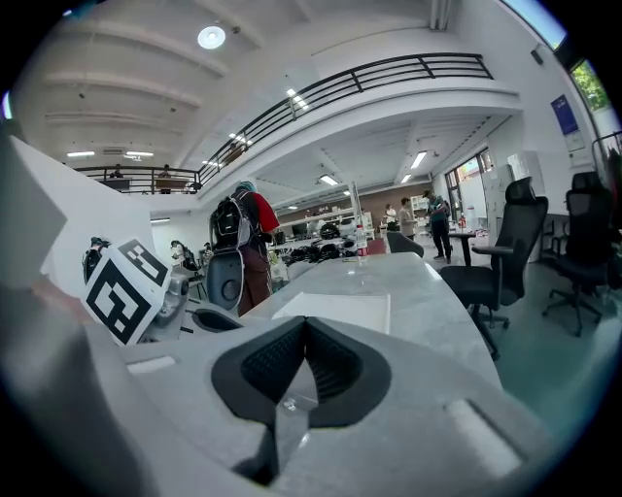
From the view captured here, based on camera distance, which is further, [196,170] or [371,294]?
[196,170]

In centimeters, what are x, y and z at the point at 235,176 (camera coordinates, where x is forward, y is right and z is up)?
(298.7, -169.6, 159.9)

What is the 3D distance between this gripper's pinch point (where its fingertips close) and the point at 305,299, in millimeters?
297

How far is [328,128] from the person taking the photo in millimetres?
1902

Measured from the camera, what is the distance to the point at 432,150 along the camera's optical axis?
2820 mm

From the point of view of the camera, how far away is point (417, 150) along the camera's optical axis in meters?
2.911

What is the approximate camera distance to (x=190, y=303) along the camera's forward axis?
15.1cm

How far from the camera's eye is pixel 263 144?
235.3 centimetres

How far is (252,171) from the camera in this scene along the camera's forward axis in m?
2.739

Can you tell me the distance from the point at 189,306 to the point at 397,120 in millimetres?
2802

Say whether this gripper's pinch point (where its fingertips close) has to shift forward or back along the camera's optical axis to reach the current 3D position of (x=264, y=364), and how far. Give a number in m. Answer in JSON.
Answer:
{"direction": "back", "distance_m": 0.043}

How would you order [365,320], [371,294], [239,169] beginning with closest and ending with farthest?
[365,320], [371,294], [239,169]

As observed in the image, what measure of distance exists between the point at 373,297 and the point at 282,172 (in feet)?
12.919

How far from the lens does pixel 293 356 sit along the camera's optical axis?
86 mm

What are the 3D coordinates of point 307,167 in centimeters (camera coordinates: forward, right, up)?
(355.3, -4.8, 203.7)

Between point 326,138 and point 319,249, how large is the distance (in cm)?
191.8

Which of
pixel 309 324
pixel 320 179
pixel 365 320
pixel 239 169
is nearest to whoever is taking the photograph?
pixel 309 324

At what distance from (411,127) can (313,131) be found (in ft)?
6.402

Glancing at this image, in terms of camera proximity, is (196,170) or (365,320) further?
(196,170)

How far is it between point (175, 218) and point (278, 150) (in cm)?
444.6

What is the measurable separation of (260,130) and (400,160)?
3.838 metres

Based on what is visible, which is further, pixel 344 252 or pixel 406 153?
pixel 406 153

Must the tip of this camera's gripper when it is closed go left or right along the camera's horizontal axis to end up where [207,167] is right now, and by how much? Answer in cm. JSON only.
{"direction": "left", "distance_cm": 335.5}

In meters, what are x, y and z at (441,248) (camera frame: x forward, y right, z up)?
(2.764, 3.111, -0.082)

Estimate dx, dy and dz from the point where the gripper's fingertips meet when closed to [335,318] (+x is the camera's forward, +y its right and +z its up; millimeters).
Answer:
(174, 61, -98)

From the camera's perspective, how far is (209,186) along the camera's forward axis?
344.3 centimetres

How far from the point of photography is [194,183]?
13.116 feet
